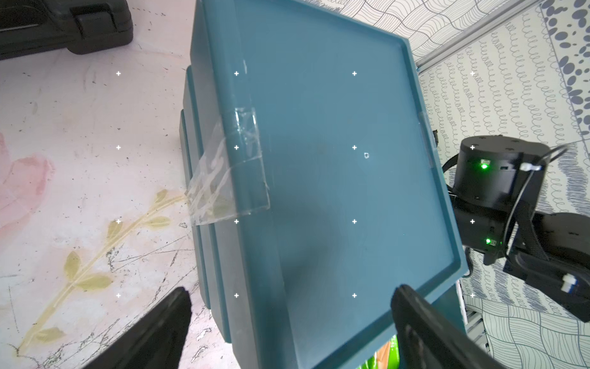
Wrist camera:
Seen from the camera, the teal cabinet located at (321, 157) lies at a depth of 0.126m.
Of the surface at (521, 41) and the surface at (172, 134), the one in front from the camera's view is the surface at (172, 134).
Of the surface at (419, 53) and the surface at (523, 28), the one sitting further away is the surface at (419, 53).
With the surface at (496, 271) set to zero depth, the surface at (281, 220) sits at -0.487m.
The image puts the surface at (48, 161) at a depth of 0.222m.
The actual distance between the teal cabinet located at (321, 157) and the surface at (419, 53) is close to 0.771m.
